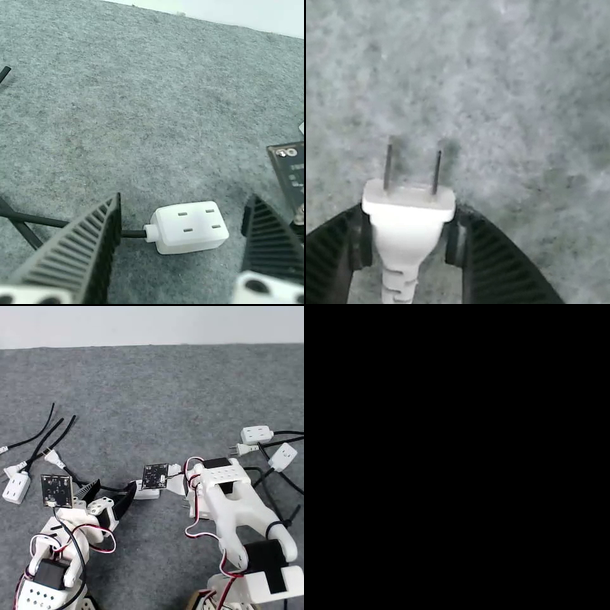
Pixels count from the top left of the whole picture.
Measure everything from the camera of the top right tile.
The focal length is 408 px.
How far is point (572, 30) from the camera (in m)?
0.10
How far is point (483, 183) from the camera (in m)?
0.12
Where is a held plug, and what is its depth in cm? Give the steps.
Position in the image: (410, 203)
Opposite edges: (362, 204), (438, 240)
Size in pixels = √((438 - 362)² + (240 - 204)²) = 84 px
Physical size ≈ 2.4 cm
Distance = focal length × physical size / size in pixels = 408 × 2.4 / 84 = 11.7 cm
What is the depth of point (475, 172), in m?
0.12
